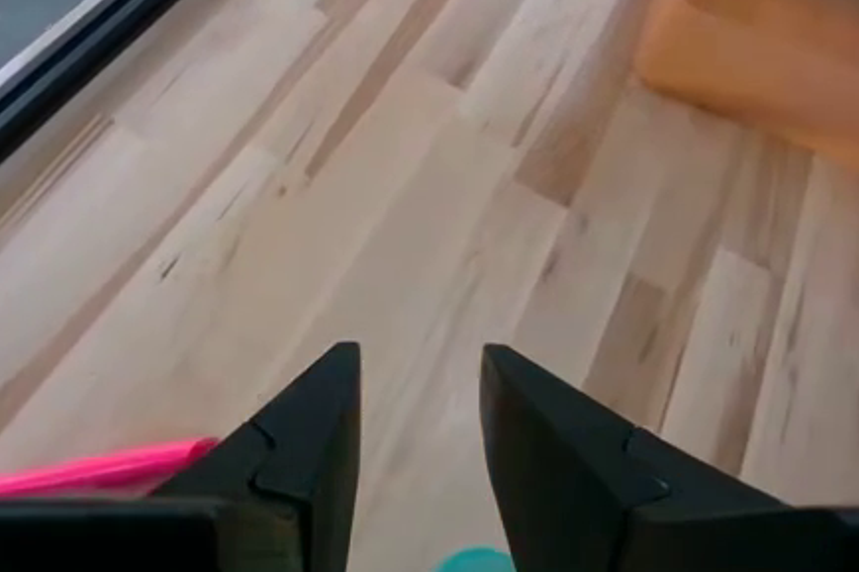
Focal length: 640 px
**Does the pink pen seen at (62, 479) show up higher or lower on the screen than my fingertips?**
The pink pen seen at (62, 479) is lower in the photo.

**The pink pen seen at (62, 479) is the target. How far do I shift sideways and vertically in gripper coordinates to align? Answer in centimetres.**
Aligning the claw with the pink pen seen at (62, 479) in the gripper's frame takes 14.1 cm left and 12.1 cm down.

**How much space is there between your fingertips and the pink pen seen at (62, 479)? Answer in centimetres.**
The fingertips are 22.3 cm from the pink pen seen at (62, 479).

